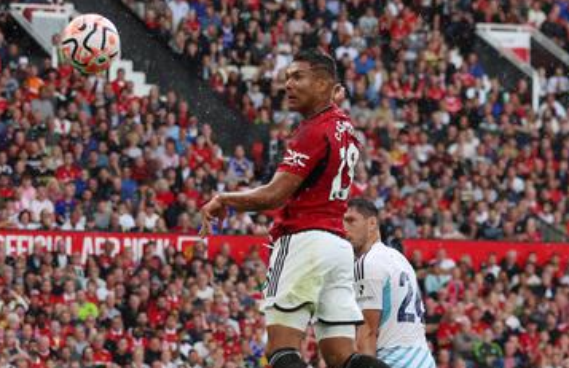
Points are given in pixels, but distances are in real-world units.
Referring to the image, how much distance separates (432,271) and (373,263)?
17429 millimetres

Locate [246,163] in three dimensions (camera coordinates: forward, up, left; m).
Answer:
(30.14, 0.34, 0.63)

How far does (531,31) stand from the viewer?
37253mm

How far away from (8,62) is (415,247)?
281 inches

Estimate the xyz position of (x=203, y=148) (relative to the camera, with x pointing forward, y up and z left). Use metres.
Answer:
(29.91, 0.57, 1.32)

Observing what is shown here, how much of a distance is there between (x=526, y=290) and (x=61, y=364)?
8.37m

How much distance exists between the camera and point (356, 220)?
12046 millimetres

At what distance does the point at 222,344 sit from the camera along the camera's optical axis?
2691cm

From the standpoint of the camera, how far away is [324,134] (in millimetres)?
10638

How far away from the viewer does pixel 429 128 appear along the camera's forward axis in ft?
109

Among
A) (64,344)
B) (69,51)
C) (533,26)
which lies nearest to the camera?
(69,51)

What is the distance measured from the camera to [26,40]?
3031 centimetres

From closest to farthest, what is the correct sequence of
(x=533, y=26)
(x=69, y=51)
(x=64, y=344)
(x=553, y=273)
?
(x=69, y=51) < (x=64, y=344) < (x=553, y=273) < (x=533, y=26)

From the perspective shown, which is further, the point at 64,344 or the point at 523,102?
the point at 523,102

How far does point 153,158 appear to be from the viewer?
2906 centimetres

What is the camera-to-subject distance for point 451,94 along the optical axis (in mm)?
34275

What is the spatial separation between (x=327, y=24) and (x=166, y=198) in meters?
7.24

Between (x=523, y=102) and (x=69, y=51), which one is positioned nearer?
(x=69, y=51)

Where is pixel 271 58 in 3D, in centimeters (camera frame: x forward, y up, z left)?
(3271, 223, 23)

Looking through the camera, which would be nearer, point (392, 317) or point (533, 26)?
point (392, 317)

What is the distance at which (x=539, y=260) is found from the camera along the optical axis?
30.4 meters

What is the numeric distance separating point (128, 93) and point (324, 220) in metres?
19.4

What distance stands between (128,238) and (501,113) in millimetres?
9774
